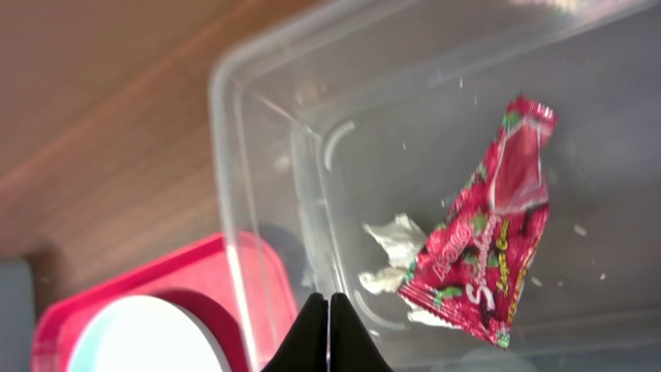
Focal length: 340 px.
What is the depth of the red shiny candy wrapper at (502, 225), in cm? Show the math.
Real size ≈ 9.8 cm
Opposite edges: (449, 323), (540, 157)
Apparent size = √((540 - 449)² + (323 - 157)²) = 189 px
Distance = focal length · real size / apparent size = 340 · 9.8 / 189 = 17.6 cm
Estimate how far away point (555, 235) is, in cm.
19.0
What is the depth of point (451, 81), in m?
0.219
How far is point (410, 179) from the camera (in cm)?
22.5
